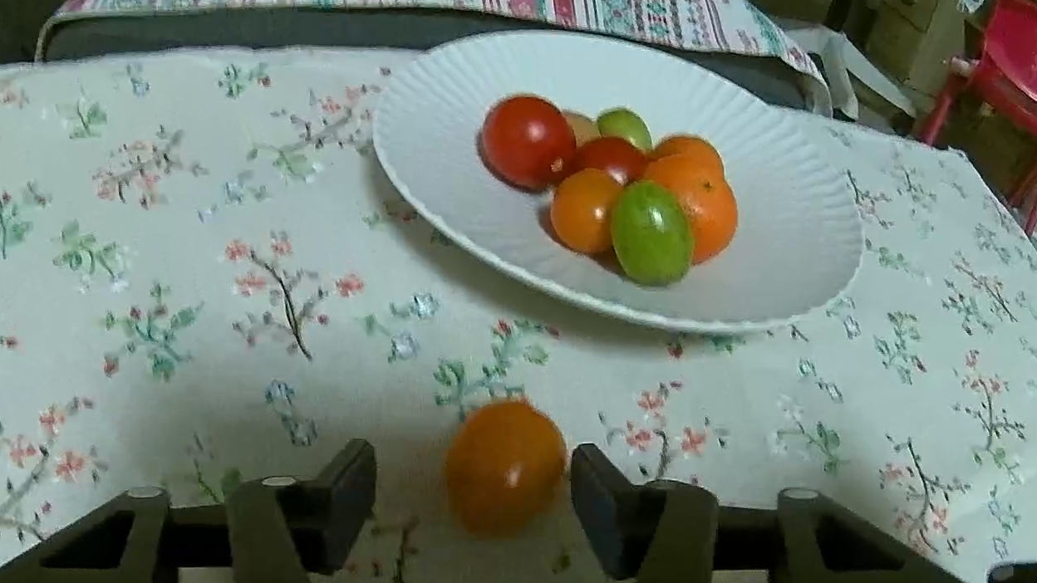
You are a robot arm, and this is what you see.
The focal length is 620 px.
For the red tomato seen at [525, 133] to get to the white ribbed plate seen at [793, 257], it must be dragged across the image to the right.
Toward the green fruit seen at [650, 227], the red tomato seen at [525, 133] must move in the image in this vertical direction: down.
The way the red tomato seen at [525, 133] must go, vertically in the frame, to land at the white ribbed plate seen at [793, 257] is down.
